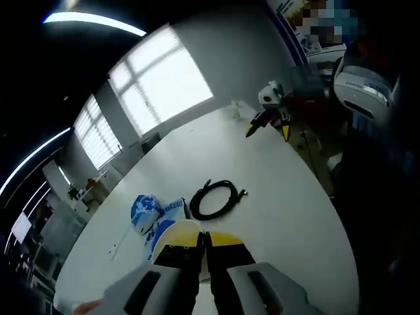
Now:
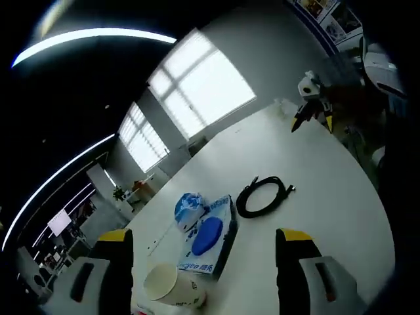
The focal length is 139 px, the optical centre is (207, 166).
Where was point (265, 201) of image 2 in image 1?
[218, 204]
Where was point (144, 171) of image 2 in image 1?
[97, 168]
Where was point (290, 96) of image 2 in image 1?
[248, 100]
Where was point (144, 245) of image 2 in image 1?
[105, 250]
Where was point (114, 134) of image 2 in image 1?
[70, 128]
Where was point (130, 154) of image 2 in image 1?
[84, 149]
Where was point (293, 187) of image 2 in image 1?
[245, 191]
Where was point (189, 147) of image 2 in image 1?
[142, 143]
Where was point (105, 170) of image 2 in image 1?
[59, 167]
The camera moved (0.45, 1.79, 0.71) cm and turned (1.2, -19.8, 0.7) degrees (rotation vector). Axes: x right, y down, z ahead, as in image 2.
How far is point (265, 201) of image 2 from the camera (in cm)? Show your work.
Same point in image 1: (218, 204)
Lens distortion: too large to triangulate
Estimated depth ≈ 28.9 cm
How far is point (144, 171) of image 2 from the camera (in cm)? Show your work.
Same point in image 1: (97, 168)
Lens distortion: too large to triangulate
Estimated depth ≈ 450.9 cm
